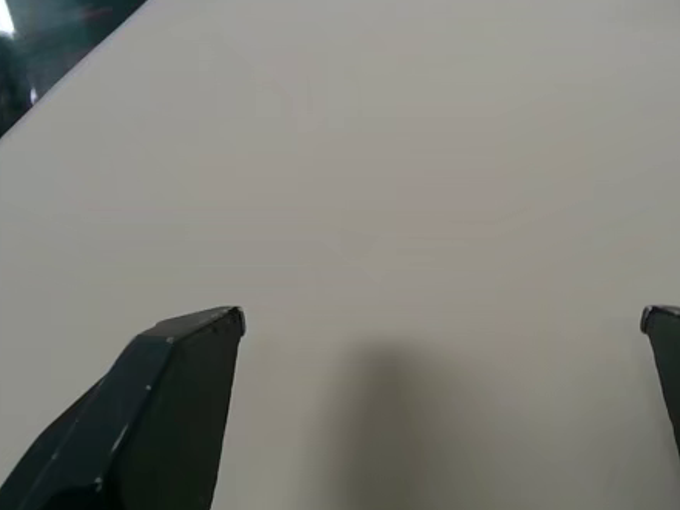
what is distance of the point at (93,416) to the camera Roughly 2.6 inches.
what is distance of the point at (141,361) to the camera Roughly 2.8 inches.
what is distance of the point at (119,441) to the camera Roughly 2.4 inches.
what is distance of the point at (444,365) to the camera Roughly 4.4 inches.
